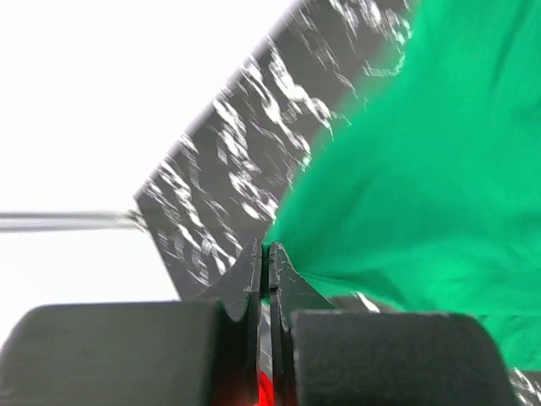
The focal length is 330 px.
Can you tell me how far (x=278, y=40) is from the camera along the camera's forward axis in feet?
1.614

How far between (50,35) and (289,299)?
1.326 feet

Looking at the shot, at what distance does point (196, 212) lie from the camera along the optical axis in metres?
0.567

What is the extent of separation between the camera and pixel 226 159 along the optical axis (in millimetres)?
536

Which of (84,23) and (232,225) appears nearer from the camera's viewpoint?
(84,23)

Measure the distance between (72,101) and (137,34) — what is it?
0.122 meters

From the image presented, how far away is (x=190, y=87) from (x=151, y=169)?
7.50 inches

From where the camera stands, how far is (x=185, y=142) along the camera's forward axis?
58.6cm

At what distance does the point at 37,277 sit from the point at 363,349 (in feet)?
1.912

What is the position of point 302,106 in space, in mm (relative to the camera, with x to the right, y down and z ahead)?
(43, -142, 467)

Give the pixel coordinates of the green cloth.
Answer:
(423, 169)

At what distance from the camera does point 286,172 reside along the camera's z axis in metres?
0.478

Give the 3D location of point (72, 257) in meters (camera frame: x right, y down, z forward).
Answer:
(-0.333, 0.086, 0.545)

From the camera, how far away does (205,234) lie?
1.822 feet

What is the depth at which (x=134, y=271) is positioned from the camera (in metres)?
0.619

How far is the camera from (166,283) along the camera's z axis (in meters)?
0.601

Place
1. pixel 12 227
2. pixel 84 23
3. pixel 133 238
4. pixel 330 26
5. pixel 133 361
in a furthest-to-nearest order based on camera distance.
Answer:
pixel 133 238 > pixel 12 227 > pixel 330 26 > pixel 84 23 > pixel 133 361

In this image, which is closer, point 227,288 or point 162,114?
point 227,288
